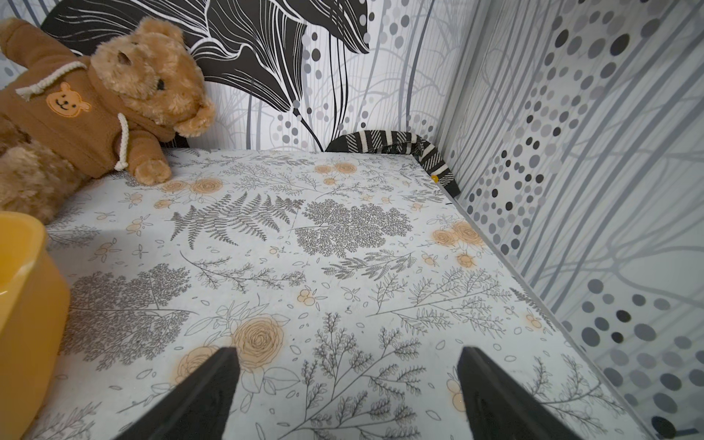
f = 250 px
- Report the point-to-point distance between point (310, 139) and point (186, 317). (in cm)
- 35.2 cm
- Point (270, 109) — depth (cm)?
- 43.3 cm
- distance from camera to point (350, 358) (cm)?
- 19.3 cm
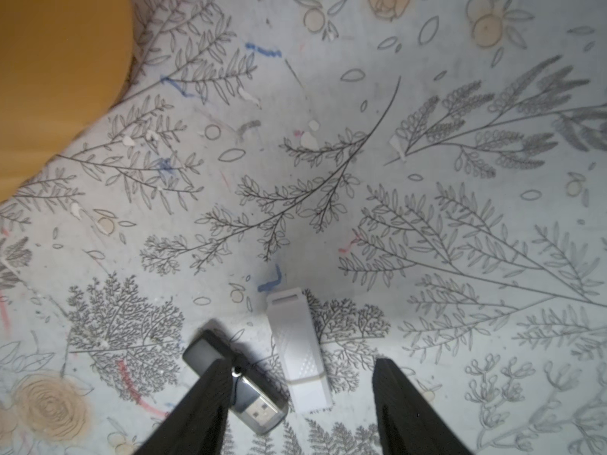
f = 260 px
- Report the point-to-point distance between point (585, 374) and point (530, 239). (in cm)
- 6.9 cm
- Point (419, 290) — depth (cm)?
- 11.3 cm
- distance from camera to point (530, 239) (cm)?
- 10.8 cm
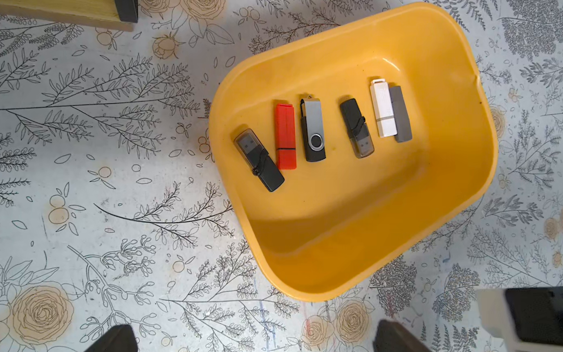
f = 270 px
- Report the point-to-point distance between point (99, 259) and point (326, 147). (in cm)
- 21.4 cm
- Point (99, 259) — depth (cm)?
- 19.3 cm
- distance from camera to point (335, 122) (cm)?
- 28.0 cm
